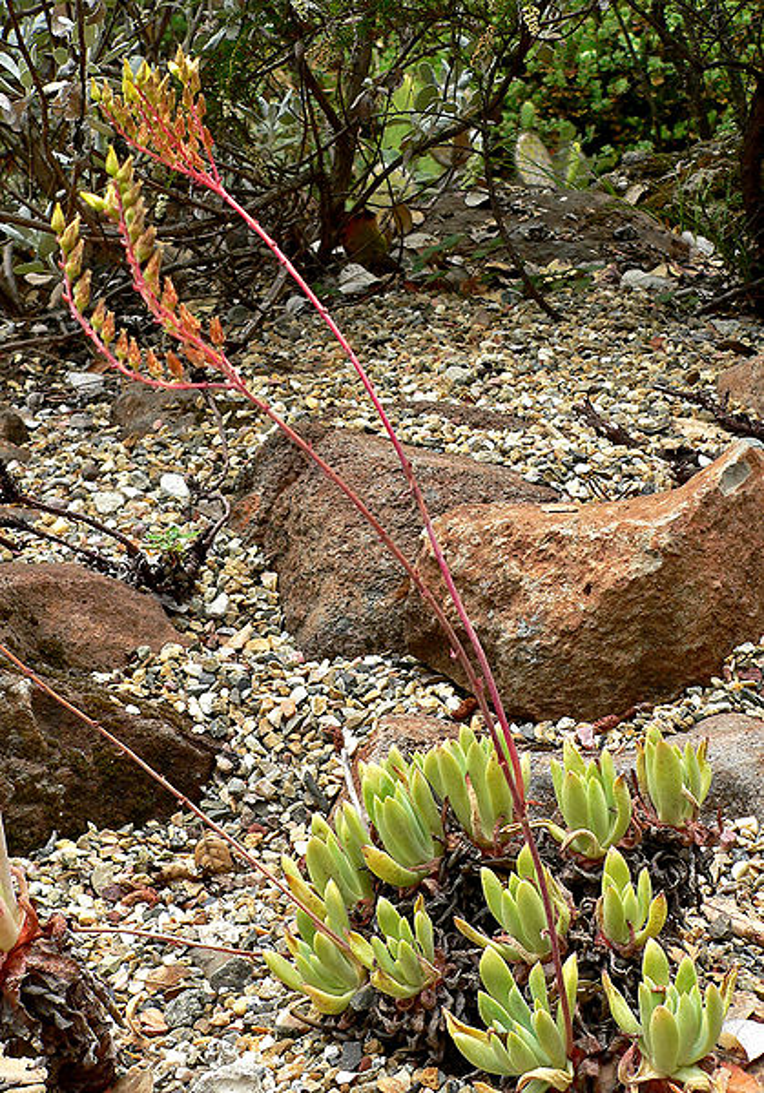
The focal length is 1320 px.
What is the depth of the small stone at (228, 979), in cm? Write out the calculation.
Endpoints: (208, 977), (253, 977)
Physical span ≈ 7.3 cm
Apparent span = 253 - 208 = 45 px
Depth = focal length × physical span / apparent span = 1320 × 7.3 / 45 = 214.1 cm
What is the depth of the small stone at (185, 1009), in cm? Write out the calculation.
Endpoints: (164, 1009), (205, 1009)
Physical span ≈ 6.5 cm
Apparent span = 205 - 164 = 41 px
Depth = focal length × physical span / apparent span = 1320 × 6.5 / 41 = 209.3 cm
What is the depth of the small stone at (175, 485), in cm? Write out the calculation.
Endpoints: (160, 488), (189, 488)
Physical span ≈ 8.9 cm
Apparent span = 189 - 160 = 29 px
Depth = focal length × physical span / apparent span = 1320 × 8.9 / 29 = 405.1 cm
